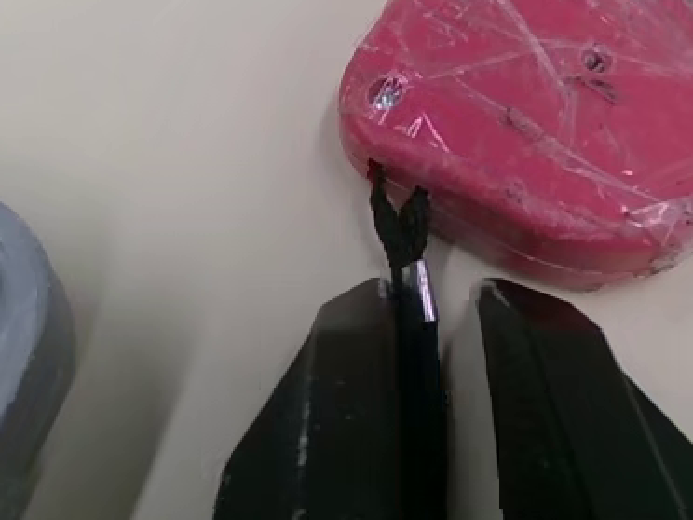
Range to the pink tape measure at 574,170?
Close to 0.09 metres.
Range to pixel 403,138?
Close to 0.09 metres.
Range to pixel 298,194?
Close to 0.11 metres.
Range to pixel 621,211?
Close to 0.09 metres.
